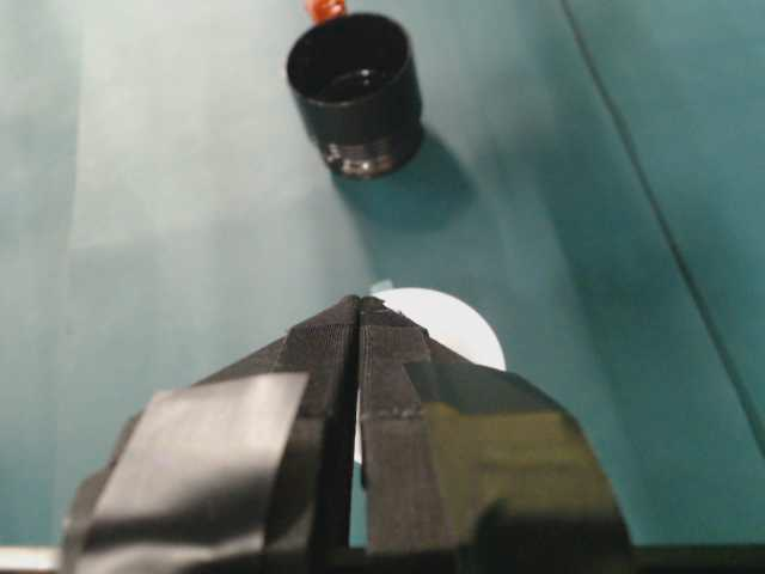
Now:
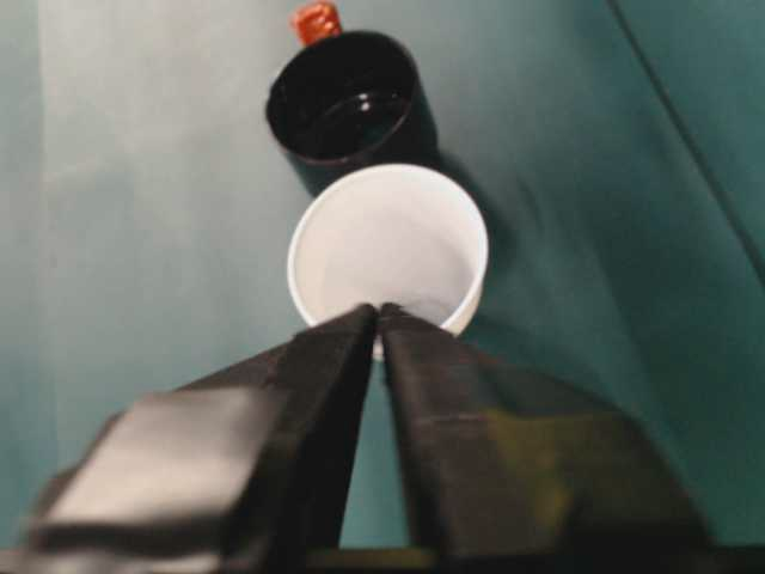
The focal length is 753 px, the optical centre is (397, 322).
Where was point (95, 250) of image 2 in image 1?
[112, 323]
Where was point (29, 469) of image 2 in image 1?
[21, 536]
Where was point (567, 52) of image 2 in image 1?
[585, 185]
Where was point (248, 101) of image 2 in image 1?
[276, 195]
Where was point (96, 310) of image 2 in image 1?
[107, 382]
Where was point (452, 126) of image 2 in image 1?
[471, 242]
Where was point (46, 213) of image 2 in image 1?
[67, 280]
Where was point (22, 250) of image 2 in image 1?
[39, 314]
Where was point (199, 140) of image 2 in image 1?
[225, 227]
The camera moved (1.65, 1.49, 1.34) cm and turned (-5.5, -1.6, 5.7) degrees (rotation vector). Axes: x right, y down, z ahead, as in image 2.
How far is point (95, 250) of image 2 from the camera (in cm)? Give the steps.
Same point in image 1: (112, 323)
Lens distortion: small
Without the rotation = (112, 323) rotated by (5.5, 1.6, -5.7) degrees = (133, 278)
Parallax in x = 133 - 95 = 38 px
Pixels from centre = 133 - 397 = -264 px
Depth = (focal length × move right - pixels from centre × move ahead) / parallax = (753 × 1.65 - (-264) × 1.34) / 38 = (1242.45 - (-353.76)) / 38 = 1596.21 / 38 = 42.0 cm
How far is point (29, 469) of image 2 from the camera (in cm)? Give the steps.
Same point in image 1: (21, 536)
Lens distortion: small
Without the rotation = (21, 536) rotated by (5.5, 1.6, -5.7) degrees = (74, 491)
Parallax in x = 74 - 29 = 45 px
Pixels from centre = 74 - 397 = -323 px
Depth = (focal length × move right - pixels from centre × move ahead) / parallax = (753 × 1.65 - (-323) × 1.34) / 45 = (1242.45 - (-432.82)) / 45 = 1675.27 / 45 = 37.2 cm
